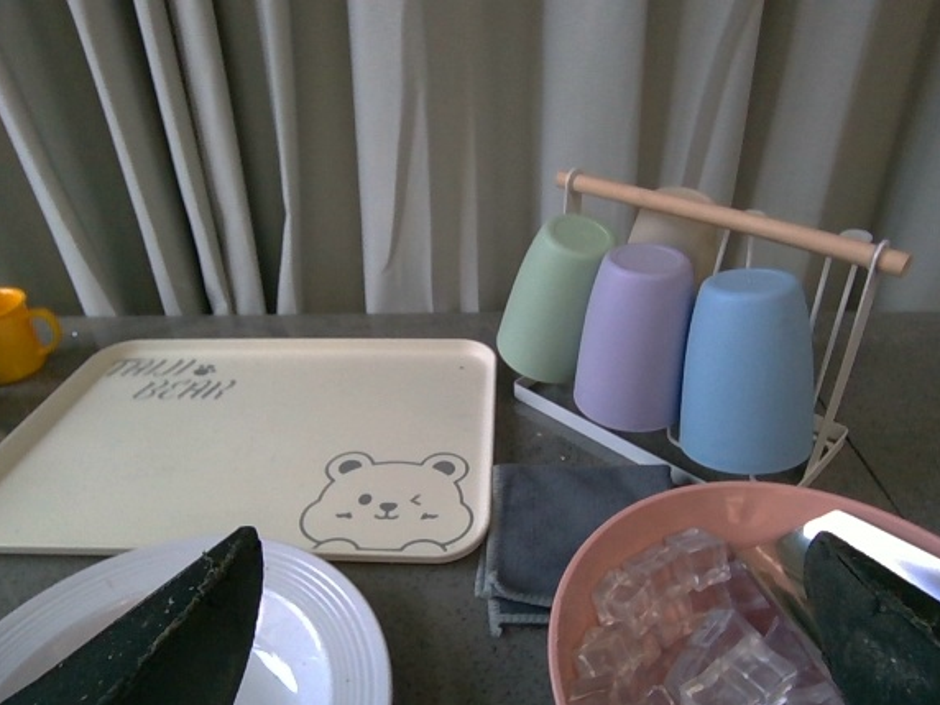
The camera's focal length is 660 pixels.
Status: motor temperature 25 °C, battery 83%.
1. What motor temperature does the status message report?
25 °C
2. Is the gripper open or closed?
The gripper is open, with its two dark fingers wide apart.
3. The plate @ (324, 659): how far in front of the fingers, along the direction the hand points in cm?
roughly 13.6cm
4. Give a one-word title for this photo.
Tableware
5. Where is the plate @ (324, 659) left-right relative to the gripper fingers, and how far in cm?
8.4cm to the left
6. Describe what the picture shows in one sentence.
A gripper's dark fingers reach over a grey tabletop with a cream bear-print tray, a white plate, a pink bowl of clear ice-like cubes, a folded grey cloth and a rack of pastel cups, in front of pale curtains.
